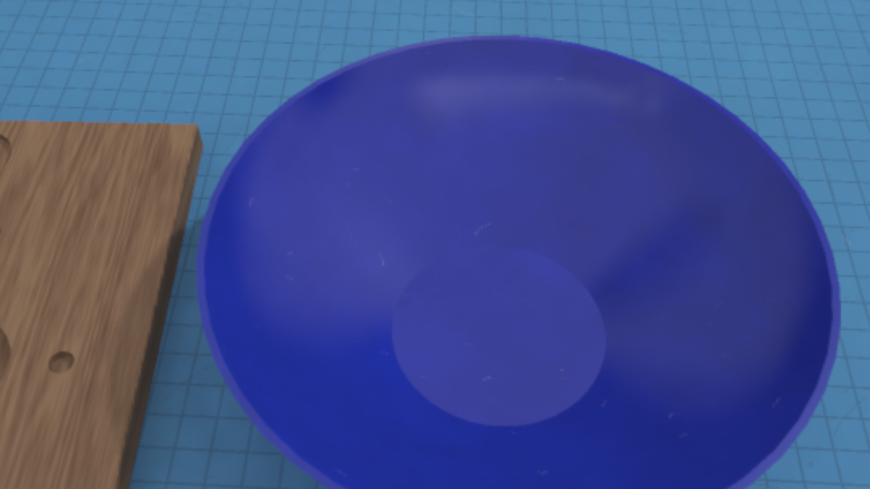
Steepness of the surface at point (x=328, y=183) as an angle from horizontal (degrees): 41 degrees
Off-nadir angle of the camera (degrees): 38 degrees
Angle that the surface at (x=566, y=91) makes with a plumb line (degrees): 40 degrees
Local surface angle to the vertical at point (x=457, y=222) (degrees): 56 degrees
